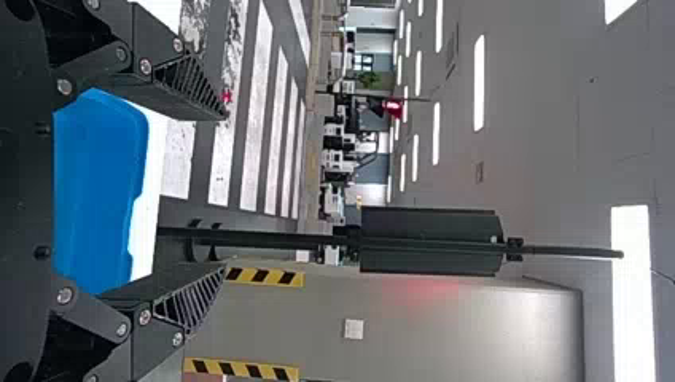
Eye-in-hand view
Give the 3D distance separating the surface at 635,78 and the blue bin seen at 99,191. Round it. A string stretched from the surface at 635,78 to the blue bin seen at 99,191 would measure 2.7 m.
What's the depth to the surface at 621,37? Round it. The distance between the lens and the surface at 621,37 is 2.1 m.
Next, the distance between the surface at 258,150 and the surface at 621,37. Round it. The surface at 621,37 lies at a distance from the surface at 258,150 of about 3.3 m.
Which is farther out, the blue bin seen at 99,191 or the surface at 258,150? Checking the blue bin seen at 99,191 against the surface at 258,150, the farther from the camera turns out to be the surface at 258,150.
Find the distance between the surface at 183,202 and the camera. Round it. The estimated depth of the surface at 183,202 from the camera is 2.3 m.
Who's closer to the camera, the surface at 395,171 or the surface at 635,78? Comparing how far the surface at 395,171 and the surface at 635,78 are from the camera, the nearer is the surface at 635,78.
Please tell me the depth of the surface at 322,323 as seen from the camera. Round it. From the look of it, the surface at 322,323 is 2.4 m from the camera.
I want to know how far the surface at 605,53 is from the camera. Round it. Relative to the camera, the surface at 605,53 sits at a depth of 2.3 m.
